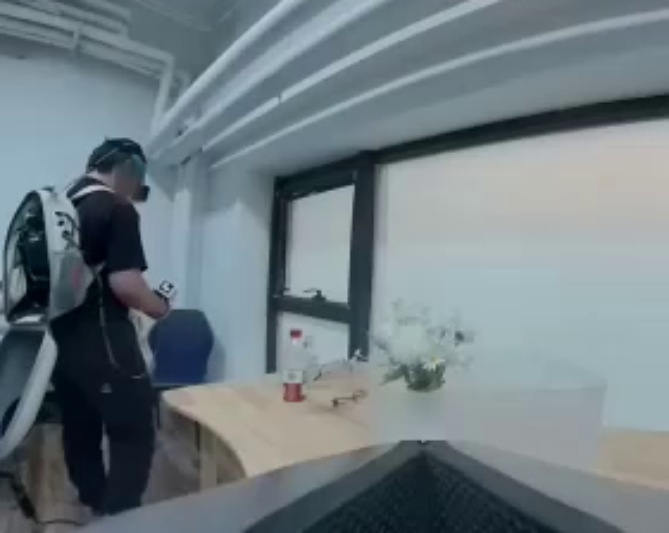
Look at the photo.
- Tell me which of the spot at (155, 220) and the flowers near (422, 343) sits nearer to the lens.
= flowers near (422, 343)
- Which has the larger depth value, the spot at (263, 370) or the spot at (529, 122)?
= spot at (263, 370)
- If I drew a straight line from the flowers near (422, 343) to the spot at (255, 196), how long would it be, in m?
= 2.13
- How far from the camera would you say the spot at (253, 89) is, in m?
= 1.62
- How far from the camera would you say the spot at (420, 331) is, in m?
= 0.49
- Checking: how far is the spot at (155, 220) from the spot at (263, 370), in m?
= 1.45
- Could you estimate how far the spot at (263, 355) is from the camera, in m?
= 2.45
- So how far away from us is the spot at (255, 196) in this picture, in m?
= 2.43
